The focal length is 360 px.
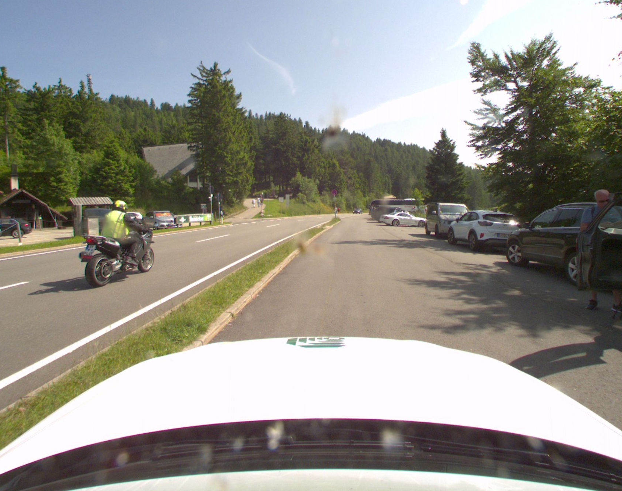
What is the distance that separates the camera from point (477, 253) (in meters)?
12.4

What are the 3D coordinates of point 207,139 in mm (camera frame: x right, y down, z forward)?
(-14343, -14510, 47882)

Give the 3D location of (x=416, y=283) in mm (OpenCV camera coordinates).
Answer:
(2014, 692, 6946)

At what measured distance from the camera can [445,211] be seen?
66.7 feet

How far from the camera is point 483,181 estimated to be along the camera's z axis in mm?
19351

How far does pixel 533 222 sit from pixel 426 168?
38108mm

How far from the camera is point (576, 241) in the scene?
3726 millimetres

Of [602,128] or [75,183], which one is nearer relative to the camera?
[602,128]

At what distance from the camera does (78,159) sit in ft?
128

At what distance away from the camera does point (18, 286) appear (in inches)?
276

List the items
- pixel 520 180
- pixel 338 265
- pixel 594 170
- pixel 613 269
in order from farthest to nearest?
pixel 520 180 > pixel 594 170 > pixel 338 265 > pixel 613 269

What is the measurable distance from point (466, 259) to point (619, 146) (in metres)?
5.27

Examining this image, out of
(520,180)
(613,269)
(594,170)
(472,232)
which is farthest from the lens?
(520,180)

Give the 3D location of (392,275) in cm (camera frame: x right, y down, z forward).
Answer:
(177, 62, 792)

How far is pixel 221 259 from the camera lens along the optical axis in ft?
33.6

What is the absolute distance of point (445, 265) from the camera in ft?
30.3

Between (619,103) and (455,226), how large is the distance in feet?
22.5

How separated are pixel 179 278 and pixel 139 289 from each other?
103 centimetres

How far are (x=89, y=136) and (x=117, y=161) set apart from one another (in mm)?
37379

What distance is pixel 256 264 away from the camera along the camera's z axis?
8.30 m

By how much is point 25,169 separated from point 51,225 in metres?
9.85

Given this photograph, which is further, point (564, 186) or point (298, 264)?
point (564, 186)

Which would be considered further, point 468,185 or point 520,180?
point 468,185
